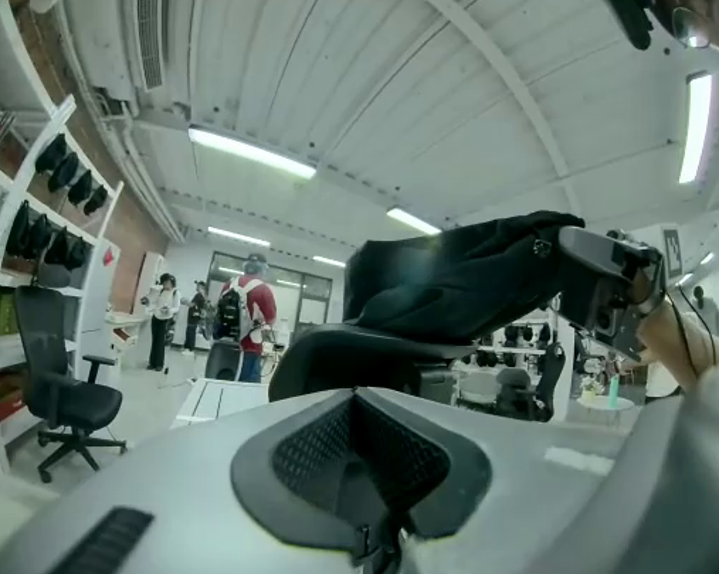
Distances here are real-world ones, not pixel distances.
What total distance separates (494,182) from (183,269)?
239.05 inches

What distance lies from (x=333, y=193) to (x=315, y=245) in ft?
5.666

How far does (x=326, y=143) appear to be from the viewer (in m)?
1.992

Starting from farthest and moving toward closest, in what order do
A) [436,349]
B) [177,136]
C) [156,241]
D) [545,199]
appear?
[156,241] → [545,199] → [177,136] → [436,349]

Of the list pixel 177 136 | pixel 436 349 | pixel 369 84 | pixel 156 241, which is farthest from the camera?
pixel 156 241

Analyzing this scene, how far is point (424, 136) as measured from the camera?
5.777ft

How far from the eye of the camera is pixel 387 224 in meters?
3.640

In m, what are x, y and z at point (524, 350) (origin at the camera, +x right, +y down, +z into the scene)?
(2.380, 0.938, 2.626)

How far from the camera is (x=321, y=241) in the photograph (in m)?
4.490

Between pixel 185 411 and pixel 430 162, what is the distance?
2.718 metres

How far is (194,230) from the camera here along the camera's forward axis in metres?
4.233

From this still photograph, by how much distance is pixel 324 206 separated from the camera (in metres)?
3.274

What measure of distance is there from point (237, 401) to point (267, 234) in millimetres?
4119

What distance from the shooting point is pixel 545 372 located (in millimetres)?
1955

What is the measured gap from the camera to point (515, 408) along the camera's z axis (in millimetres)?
1878

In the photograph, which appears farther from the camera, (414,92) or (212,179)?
(212,179)

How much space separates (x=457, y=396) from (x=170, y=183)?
5.510m

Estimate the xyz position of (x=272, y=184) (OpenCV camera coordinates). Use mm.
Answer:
(-1252, -1480, 2793)

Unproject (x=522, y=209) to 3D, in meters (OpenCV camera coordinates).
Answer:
(2.292, -1.078, 2.494)

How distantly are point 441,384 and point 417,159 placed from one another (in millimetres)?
2424

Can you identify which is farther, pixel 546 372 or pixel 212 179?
pixel 212 179

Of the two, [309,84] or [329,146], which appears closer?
[309,84]

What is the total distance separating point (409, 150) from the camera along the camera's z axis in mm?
1971
